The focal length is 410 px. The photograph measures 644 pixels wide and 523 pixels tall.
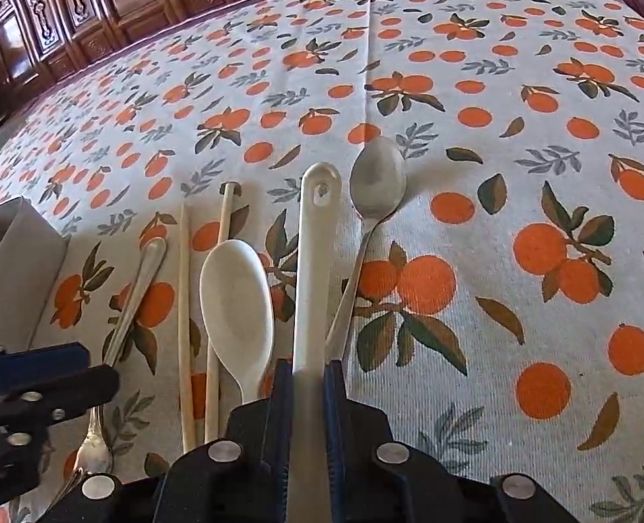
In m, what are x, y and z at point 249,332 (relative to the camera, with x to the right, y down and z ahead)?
(-0.030, 0.030, 0.167)

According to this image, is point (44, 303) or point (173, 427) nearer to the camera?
point (173, 427)

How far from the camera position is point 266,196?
0.23 m

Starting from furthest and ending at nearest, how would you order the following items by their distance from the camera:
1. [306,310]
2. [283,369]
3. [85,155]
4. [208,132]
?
[85,155] > [208,132] > [306,310] > [283,369]

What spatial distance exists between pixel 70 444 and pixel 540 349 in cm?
22.0

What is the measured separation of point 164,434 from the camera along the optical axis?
156 millimetres

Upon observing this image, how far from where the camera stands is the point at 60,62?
4.141 feet

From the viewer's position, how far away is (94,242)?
26.0cm

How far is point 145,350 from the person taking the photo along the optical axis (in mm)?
187

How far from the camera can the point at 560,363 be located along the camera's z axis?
0.420ft

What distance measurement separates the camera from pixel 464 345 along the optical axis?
14.4 centimetres

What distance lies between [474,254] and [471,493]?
4.51 inches

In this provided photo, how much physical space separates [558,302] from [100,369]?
195 mm

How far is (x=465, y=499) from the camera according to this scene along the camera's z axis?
0.227ft

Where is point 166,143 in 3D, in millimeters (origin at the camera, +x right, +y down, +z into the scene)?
(-129, -99, 312)

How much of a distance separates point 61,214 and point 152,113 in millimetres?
137

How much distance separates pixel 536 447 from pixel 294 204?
0.17 meters

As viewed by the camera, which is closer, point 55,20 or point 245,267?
point 245,267

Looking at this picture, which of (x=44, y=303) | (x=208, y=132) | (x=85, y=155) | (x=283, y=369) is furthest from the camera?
(x=85, y=155)

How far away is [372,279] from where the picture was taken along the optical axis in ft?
0.57

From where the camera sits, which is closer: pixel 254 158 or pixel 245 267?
pixel 245 267

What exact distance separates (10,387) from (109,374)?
0.05 meters

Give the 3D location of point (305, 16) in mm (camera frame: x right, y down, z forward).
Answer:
(-17, -289, 418)
